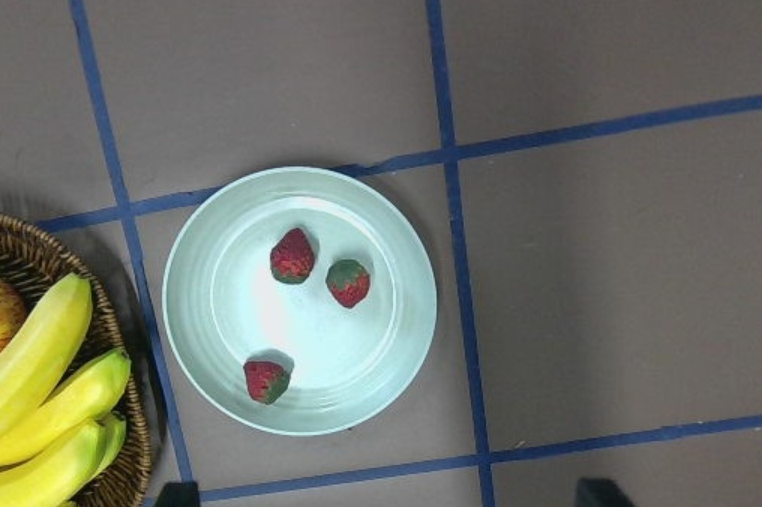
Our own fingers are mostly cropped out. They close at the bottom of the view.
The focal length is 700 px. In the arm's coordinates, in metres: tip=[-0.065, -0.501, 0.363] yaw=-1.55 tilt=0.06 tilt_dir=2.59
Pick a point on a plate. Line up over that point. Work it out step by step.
Plate: pixel (353, 359)
Going straight down, the gripper lands at: (380, 255)
Error right in the image ≈ -0.021 m
Error up in the image ≈ -0.081 m
Image right, in the arm's axes = (cos(yaw), sin(yaw)) = (cos(-1.55), sin(-1.55)) = (0.021, -1.000)
Image up, in the arm's axes = (-sin(yaw), cos(yaw)) = (1.000, 0.021)
Move = error right × image right + error up × image up = -0.021 × (0.021, -1.000) + (-0.081) × (1.000, 0.021) = (-0.081, 0.019) m
Target = tip + move = (-0.065, -0.501) + (-0.081, 0.019) = (-0.146, -0.482) m
Distance to move = √((-0.081)² + 0.019²) = 0.083 m
Lined up before moving (within 0.02 m)? 0.083 ≥ 0.02, so no
